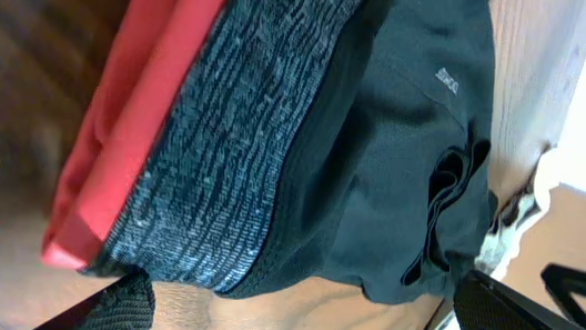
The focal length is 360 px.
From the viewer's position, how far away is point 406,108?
0.564 ft

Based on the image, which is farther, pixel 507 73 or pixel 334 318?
pixel 507 73

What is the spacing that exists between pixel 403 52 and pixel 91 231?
0.456ft

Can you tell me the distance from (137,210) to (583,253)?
3.589 ft

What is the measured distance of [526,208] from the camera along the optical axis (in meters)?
0.665

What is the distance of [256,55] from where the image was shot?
0.088 meters

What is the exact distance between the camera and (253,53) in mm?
88

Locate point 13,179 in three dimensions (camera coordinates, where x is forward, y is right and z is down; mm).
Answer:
(89, -68, 4)

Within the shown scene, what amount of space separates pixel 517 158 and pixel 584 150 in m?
0.374

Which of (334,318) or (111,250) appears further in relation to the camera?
(334,318)

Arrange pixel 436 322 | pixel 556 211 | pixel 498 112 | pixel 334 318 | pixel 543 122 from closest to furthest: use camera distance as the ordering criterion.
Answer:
pixel 334 318 < pixel 498 112 < pixel 543 122 < pixel 436 322 < pixel 556 211

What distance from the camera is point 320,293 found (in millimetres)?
243

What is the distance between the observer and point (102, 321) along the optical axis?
0.074 meters

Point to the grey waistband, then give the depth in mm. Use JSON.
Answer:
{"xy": [238, 129], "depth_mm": 91}

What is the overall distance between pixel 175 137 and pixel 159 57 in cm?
1.8

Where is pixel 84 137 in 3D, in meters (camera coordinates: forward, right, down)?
(0.087, -0.049, -0.007)

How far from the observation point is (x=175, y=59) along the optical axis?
79mm

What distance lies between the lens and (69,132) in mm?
93
